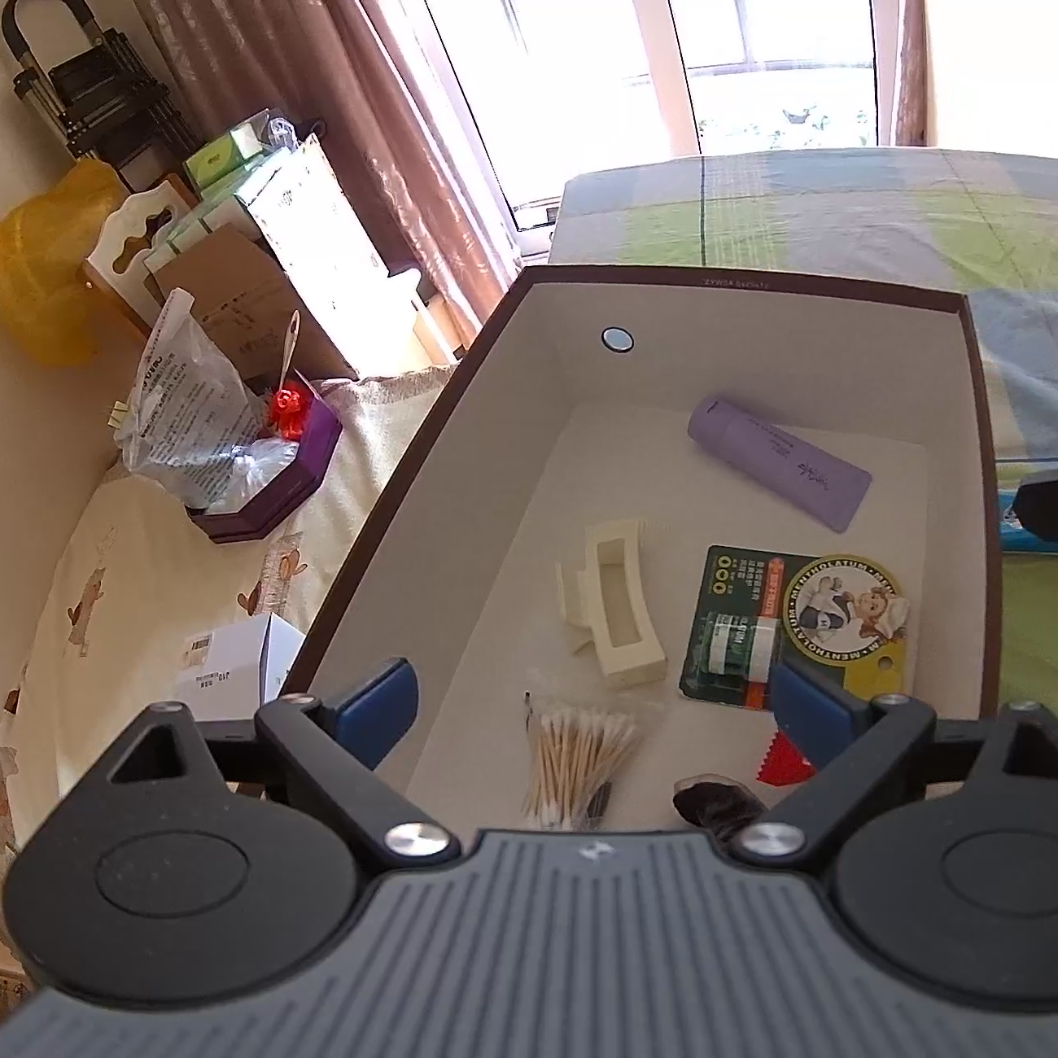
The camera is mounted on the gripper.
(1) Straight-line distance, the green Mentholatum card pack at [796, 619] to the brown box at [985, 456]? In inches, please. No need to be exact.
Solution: around 5 in
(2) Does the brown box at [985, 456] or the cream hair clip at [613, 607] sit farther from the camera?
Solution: the cream hair clip
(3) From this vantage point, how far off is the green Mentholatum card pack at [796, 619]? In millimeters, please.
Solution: around 301 mm
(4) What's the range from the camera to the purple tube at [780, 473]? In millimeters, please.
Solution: around 335 mm
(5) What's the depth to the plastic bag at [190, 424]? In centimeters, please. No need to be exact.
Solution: around 83 cm
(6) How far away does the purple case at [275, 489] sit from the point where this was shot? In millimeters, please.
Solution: around 822 mm
